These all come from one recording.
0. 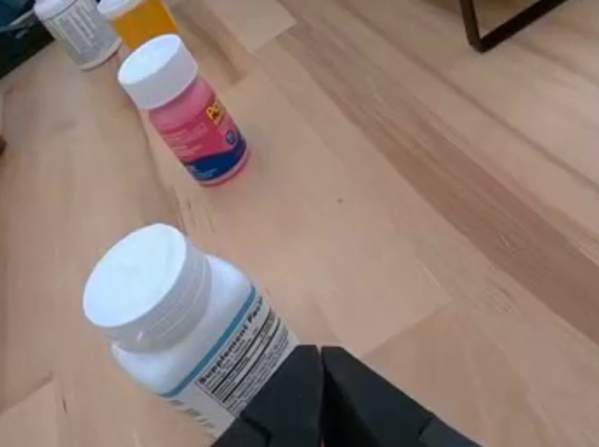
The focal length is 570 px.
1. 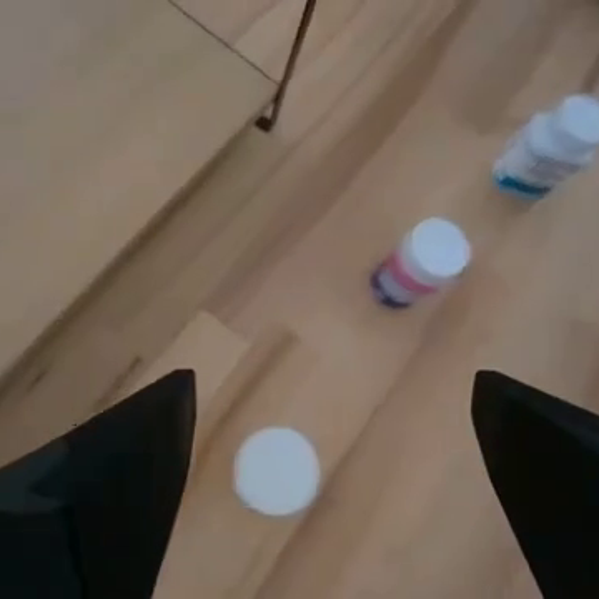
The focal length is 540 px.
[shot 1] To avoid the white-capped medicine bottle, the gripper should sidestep left.
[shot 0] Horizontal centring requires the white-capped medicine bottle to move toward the right.
